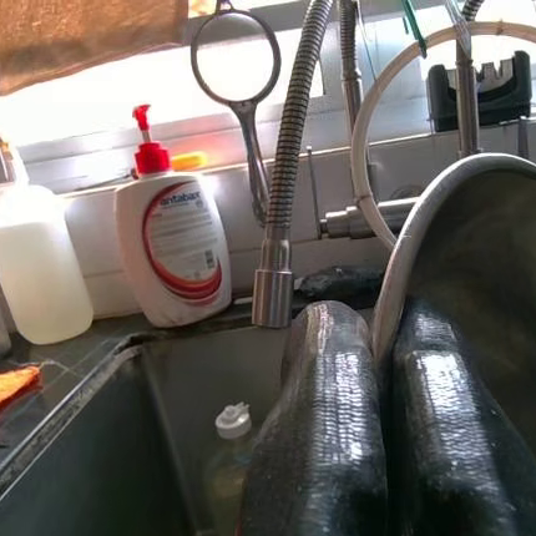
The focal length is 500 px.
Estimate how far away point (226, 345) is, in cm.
45.4
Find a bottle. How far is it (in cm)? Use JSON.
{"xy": [172, 239], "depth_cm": 43.3}
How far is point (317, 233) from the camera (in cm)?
45.4
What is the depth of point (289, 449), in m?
0.060
